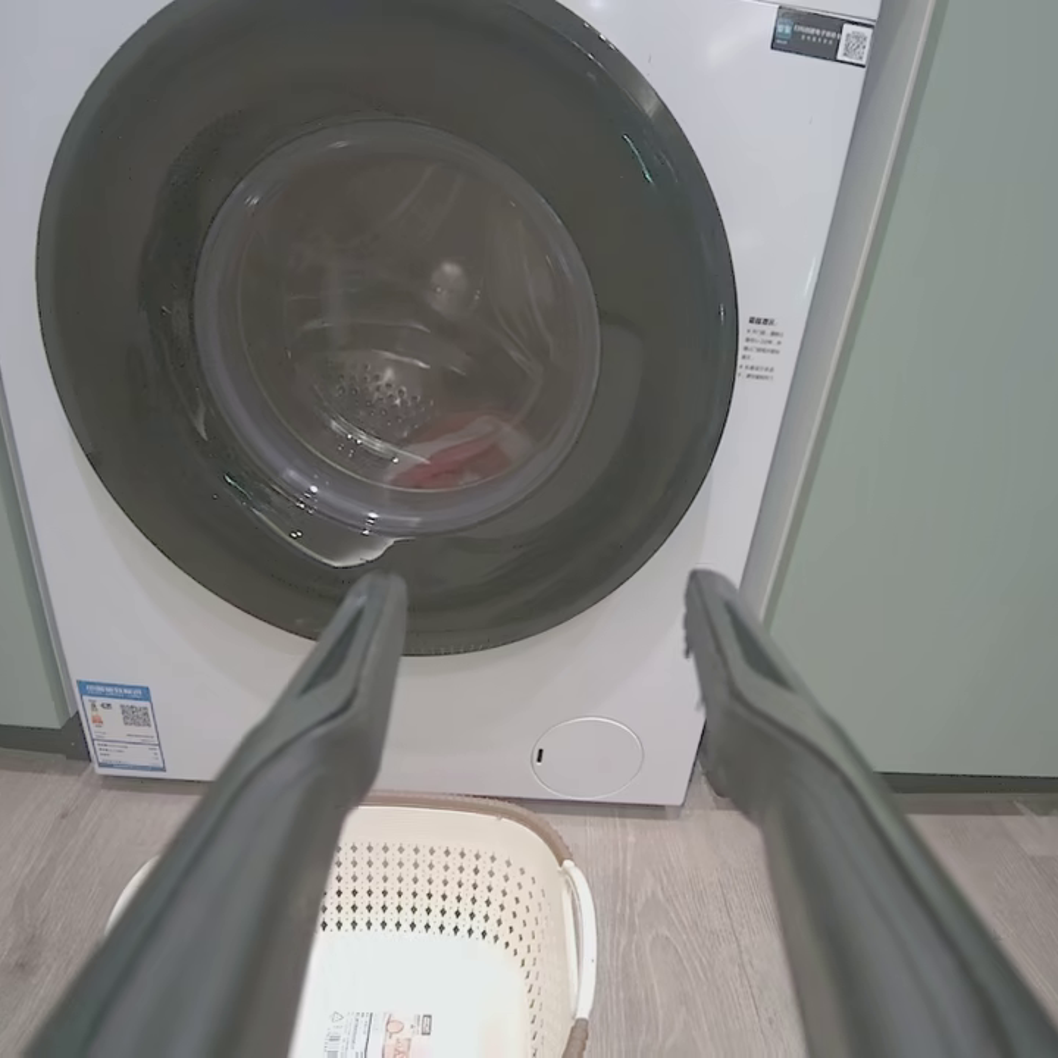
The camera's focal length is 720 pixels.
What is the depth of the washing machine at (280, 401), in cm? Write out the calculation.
Physical span ~ 60.1 cm
Opposite edges: (6, 401), (783, 401)
Apparent span = 783 - 6 = 777 px
Distance from the camera = focal length * physical span / apparent span = 720 * 60.1 / 777 = 55.7 cm
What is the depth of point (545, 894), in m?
0.556
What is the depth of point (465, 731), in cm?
70.3
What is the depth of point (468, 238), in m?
0.524
